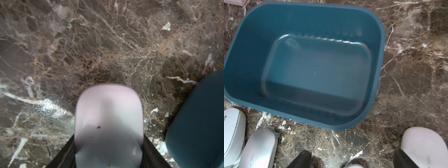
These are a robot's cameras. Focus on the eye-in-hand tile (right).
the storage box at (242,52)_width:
167 mm
